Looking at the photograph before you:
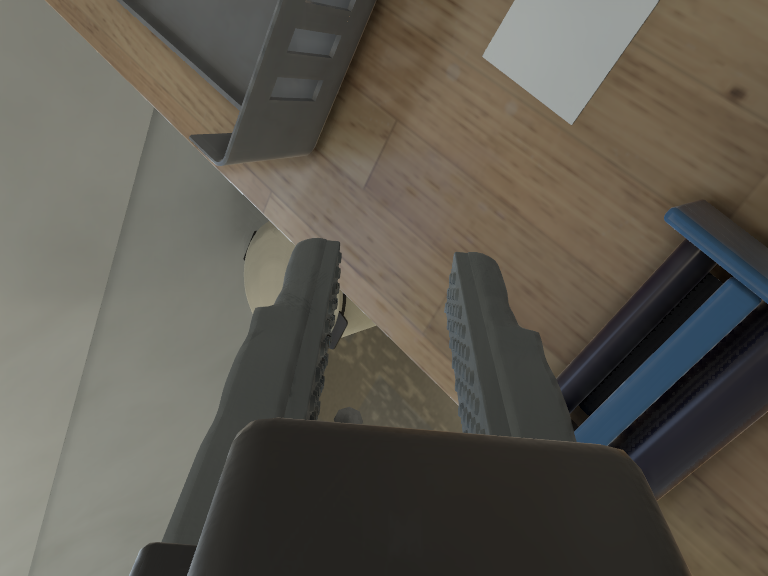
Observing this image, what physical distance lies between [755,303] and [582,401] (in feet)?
0.311

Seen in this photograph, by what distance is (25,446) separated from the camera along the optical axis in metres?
1.355

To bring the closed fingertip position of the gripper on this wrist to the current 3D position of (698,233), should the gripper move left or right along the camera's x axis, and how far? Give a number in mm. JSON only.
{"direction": "right", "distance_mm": 101}

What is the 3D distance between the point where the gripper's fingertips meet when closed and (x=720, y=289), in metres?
0.118

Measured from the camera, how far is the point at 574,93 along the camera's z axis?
275 millimetres

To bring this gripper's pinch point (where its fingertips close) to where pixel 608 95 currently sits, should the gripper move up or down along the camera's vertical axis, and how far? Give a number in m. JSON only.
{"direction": "up", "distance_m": 0.075}

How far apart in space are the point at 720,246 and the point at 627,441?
0.086m

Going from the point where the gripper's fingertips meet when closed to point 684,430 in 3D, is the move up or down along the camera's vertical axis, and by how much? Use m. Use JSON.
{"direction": "down", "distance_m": 0.055}

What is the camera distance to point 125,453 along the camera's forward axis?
5.553 feet

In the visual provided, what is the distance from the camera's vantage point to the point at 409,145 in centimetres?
33.2

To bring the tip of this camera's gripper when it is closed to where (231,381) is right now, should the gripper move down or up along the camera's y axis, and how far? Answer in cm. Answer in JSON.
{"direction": "down", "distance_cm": 1.8}

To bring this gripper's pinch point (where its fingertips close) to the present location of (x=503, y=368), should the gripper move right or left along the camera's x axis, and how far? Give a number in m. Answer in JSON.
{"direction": "right", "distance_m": 0.019}

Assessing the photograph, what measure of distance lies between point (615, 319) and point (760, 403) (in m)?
0.057

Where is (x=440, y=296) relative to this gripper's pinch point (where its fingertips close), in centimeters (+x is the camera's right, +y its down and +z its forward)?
(2.6, 0.8, 16.7)

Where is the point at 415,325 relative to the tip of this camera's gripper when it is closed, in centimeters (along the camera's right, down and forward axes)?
(1.4, 2.3, 18.1)

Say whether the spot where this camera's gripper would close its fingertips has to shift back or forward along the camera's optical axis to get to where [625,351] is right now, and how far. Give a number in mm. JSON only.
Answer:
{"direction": "forward", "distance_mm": 89}

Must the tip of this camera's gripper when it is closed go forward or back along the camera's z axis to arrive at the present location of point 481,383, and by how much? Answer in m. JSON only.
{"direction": "back", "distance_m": 0.055}

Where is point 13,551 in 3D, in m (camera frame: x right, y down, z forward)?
(-0.890, 0.633, 1.584)

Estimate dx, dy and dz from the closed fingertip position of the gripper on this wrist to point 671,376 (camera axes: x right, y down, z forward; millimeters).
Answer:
(98, 34, 62)

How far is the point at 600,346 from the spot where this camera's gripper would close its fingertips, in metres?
0.126
